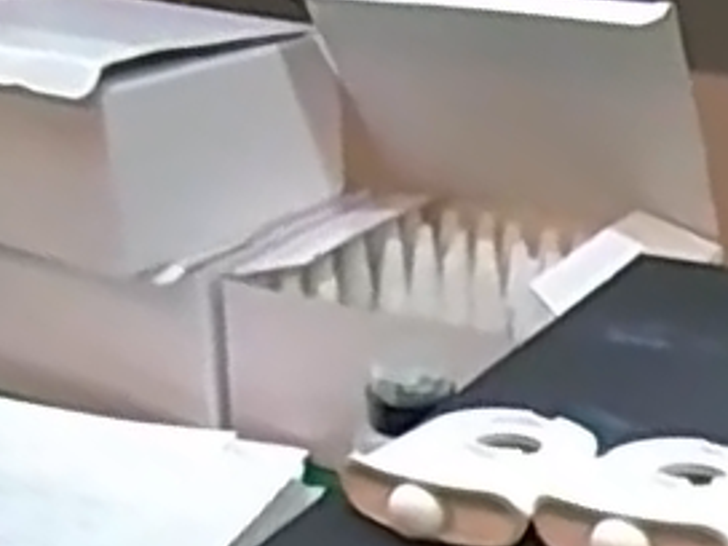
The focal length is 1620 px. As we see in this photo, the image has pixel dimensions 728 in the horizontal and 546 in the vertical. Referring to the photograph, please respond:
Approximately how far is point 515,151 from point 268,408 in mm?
225

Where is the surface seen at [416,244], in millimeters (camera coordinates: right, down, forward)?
(34, -17, 1033)

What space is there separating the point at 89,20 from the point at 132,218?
0.28 metres

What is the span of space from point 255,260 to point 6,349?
0.737 feet

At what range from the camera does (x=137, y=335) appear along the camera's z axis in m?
1.10

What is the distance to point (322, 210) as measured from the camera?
3.450 ft

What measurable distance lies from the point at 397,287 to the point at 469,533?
56.1cm

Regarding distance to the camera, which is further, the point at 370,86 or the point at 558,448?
the point at 370,86

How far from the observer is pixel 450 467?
0.47m

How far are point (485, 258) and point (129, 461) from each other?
26.2 cm

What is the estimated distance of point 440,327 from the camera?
39.34 inches

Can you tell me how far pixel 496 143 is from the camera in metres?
1.03

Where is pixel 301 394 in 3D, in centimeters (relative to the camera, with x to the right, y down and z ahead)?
(-3.8, 7.5, 100.0)

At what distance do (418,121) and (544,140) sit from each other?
0.08 m

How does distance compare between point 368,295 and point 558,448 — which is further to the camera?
point 368,295

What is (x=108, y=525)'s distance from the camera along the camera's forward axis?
887mm

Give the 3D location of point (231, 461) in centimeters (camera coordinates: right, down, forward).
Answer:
(-7.7, 11.1, 94.9)

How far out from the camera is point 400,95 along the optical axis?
3.364 feet

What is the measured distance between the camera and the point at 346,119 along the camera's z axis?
1044mm

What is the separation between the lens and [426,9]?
94.3cm
